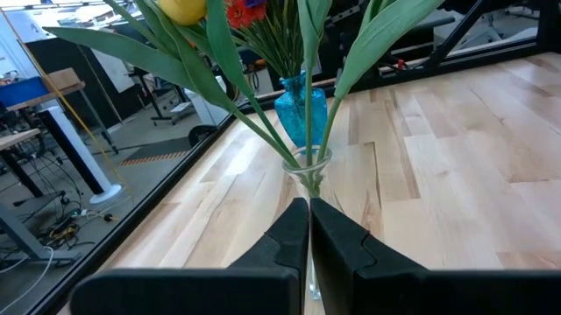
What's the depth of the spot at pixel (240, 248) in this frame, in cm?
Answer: 33.2 cm.
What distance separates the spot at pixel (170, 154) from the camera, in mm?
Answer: 3330 mm.
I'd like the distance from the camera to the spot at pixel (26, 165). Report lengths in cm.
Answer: 317.2 cm.
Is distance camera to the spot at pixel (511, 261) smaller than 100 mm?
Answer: Nope.
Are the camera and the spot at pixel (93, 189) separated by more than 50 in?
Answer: Yep.
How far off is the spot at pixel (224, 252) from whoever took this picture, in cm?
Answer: 33.2 cm.
